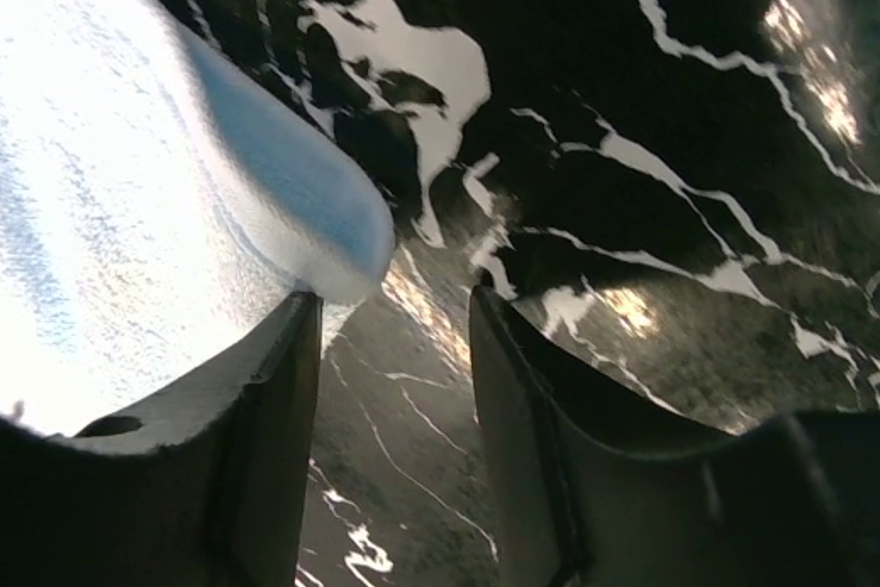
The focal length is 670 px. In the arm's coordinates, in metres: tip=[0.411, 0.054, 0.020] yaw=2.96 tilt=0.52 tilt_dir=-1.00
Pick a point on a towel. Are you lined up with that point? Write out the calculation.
Towel: pixel (87, 202)
Going straight down, the gripper lands at: (410, 279)
Offset right in the image ~ -0.077 m
Offset up in the image ~ 0.016 m
Image right, in the arm's axes = (cos(yaw), sin(yaw)) = (cos(2.96), sin(2.96)) = (-0.984, 0.181)
Image up, in the arm's axes = (-sin(yaw), cos(yaw)) = (-0.181, -0.984)
Move = offset right * image right + offset up * image up = -0.077 * (-0.984, 0.181) + 0.016 * (-0.181, -0.984) = (0.073, -0.030) m
Target = tip + move = (0.411, 0.054) + (0.073, -0.030) = (0.484, 0.024) m
Length of the move = sqrt(0.073**2 + (-0.030)**2) = 0.079 m
Lined up (within 0.02 m)? 0.079 >= 0.02, so no
